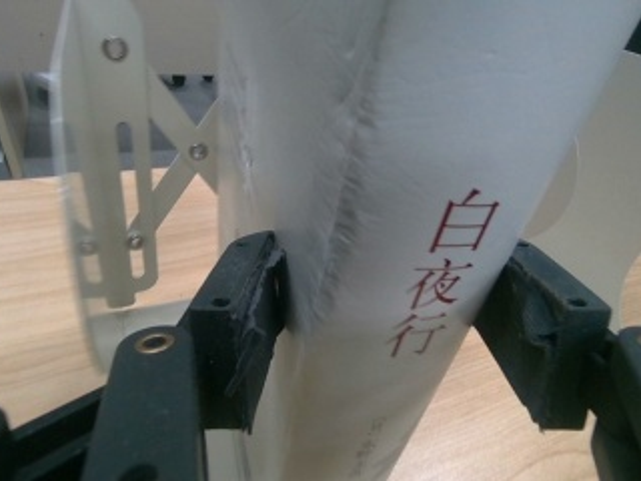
Question: Tell me how far into the scene the spot at pixel (579,161) sits, measured from the camera.
Answer: 301 millimetres.

Question: I want to know how far the spot at pixel (503,291) is from the camera.
Answer: 86 millimetres.

Question: What's the camera's distance to the spot at pixel (151,323)?
Answer: 253 millimetres.

Question: How far does the camera sit from the spot at pixel (487,119)?
Answer: 58 millimetres.

Question: Depth of the spot at pixel (557,413) from the viewer?
Answer: 74 millimetres.

Question: What is the depth value of the spot at pixel (567,259)?
Answer: 324 millimetres.

